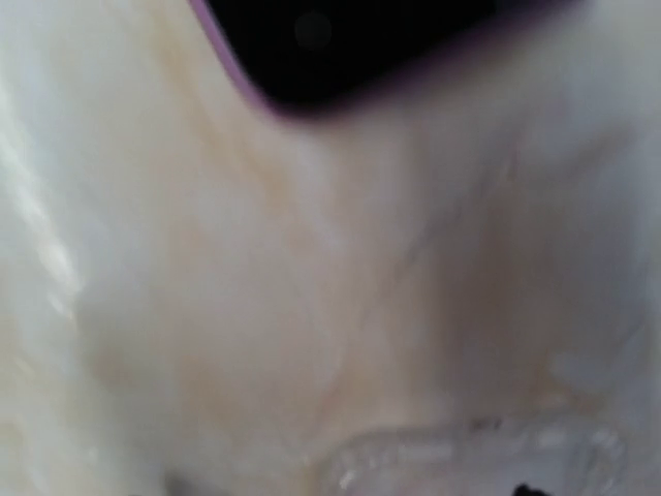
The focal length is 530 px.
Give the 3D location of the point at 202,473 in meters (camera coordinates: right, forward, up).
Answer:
(-0.026, 0.103, -0.047)

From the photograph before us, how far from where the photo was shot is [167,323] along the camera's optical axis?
0.094m

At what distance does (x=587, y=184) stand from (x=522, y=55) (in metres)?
0.030

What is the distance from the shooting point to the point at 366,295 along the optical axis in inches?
3.91

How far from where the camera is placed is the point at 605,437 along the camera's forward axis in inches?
4.77

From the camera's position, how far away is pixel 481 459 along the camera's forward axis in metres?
0.115

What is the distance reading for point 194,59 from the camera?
0.083 metres

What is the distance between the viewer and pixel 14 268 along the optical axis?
86 millimetres

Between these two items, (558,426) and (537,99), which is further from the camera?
(558,426)

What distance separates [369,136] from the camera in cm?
9.1

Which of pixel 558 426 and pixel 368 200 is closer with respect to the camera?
pixel 368 200

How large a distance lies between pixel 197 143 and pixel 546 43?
67 mm

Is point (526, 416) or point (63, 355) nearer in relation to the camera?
point (63, 355)

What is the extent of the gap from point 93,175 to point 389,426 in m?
0.077

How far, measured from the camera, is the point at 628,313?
11.2cm

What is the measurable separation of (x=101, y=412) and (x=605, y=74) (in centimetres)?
12.1

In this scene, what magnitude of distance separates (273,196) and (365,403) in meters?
0.046

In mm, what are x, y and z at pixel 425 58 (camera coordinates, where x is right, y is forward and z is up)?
(18, 89, 34)

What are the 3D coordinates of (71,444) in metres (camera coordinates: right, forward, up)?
(-0.051, 0.097, -0.040)

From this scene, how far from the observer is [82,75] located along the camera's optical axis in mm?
80

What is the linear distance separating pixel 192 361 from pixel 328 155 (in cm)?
4.6
